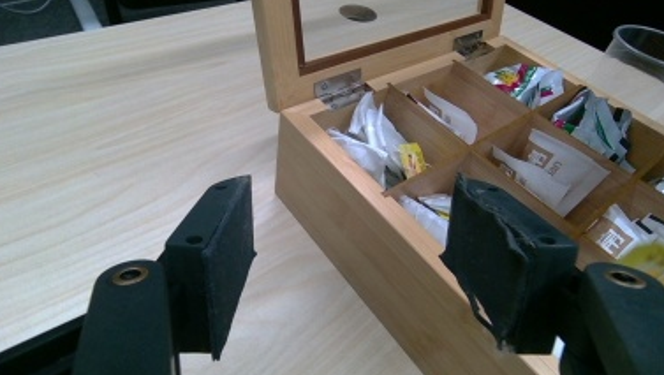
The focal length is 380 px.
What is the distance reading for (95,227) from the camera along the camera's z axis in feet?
0.77

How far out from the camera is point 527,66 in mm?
313

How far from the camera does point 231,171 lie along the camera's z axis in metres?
0.28

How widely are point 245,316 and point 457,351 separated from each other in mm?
113

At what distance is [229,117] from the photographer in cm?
32.3

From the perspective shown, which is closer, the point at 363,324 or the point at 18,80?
the point at 363,324

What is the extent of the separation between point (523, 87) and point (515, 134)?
0.244ft

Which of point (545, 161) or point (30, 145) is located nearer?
point (545, 161)

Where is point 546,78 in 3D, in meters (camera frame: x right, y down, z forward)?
(0.164, -0.084, 0.296)

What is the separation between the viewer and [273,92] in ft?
0.71

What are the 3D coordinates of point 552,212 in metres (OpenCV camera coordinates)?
(0.113, 0.013, 0.198)

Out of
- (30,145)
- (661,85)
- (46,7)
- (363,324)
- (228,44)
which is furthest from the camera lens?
(46,7)

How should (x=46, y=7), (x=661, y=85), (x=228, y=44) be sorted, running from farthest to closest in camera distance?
(x=46, y=7) > (x=228, y=44) > (x=661, y=85)

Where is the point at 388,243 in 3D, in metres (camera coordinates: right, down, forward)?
(0.027, 0.027, 0.186)

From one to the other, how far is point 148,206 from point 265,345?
12.2cm

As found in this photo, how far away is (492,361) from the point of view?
15.9cm

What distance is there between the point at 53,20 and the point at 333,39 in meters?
1.76

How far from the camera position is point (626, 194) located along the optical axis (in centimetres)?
22.7

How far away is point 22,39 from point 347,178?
5.665 feet

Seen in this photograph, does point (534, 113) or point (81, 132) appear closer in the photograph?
point (534, 113)

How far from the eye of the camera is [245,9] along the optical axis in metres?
0.46

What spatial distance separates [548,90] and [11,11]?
6.469 feet

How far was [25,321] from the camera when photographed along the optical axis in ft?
0.64
